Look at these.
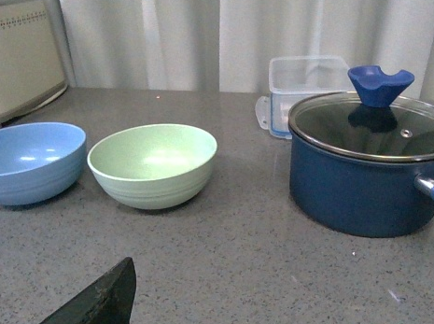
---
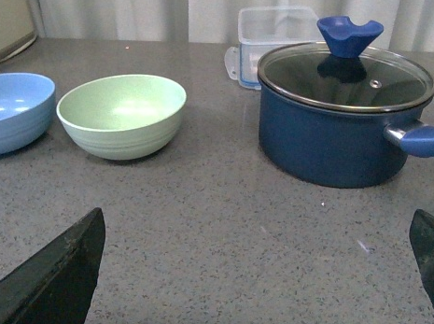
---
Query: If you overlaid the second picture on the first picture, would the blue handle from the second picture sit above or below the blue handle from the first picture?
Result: above
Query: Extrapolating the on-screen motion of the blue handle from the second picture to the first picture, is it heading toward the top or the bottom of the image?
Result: the bottom
